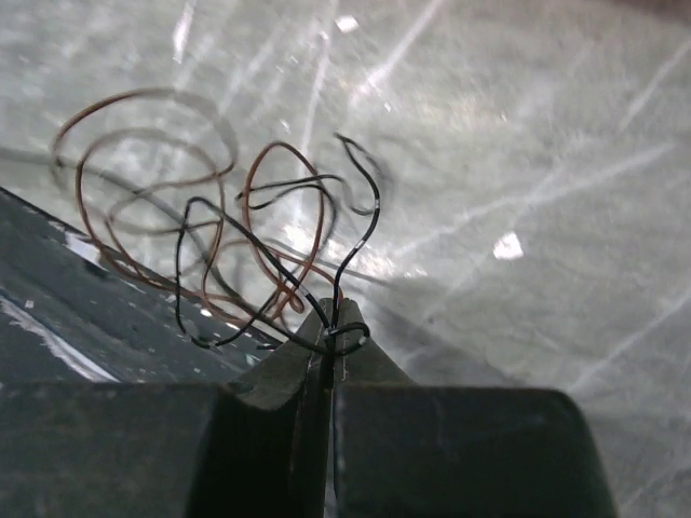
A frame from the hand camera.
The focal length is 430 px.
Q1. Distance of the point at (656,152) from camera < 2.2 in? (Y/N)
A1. N

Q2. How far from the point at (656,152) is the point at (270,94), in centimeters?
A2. 14.5 cm

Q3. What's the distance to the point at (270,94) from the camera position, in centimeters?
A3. 18.2 cm

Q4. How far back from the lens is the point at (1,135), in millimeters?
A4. 267 mm

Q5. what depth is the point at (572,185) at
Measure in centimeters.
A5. 13.7 cm

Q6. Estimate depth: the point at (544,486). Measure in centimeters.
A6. 2.9 cm

